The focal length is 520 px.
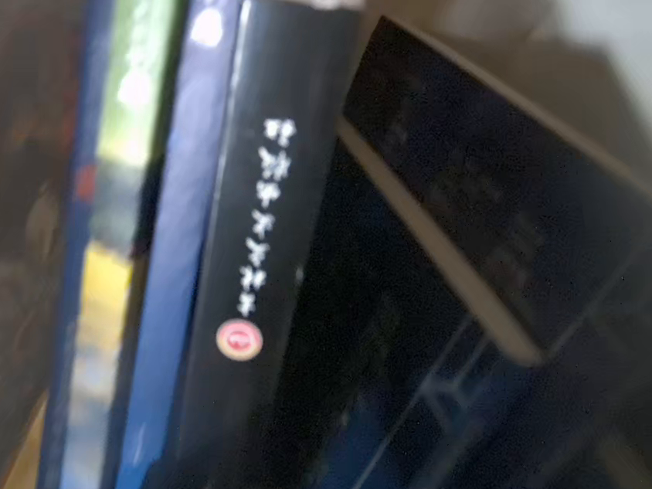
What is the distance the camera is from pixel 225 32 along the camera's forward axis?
0.062 metres

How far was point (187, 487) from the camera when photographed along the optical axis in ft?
0.253

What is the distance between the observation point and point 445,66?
0.319 ft

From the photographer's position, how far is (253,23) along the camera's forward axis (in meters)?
0.060

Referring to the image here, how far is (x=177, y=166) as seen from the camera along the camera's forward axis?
0.066 meters

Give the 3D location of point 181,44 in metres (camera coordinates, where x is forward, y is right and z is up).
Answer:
(0.063, -0.019, 0.024)

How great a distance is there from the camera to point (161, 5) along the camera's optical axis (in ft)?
0.198

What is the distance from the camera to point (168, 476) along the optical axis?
78 mm

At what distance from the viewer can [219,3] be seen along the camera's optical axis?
0.061 meters

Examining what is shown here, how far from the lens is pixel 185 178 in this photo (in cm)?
6.6
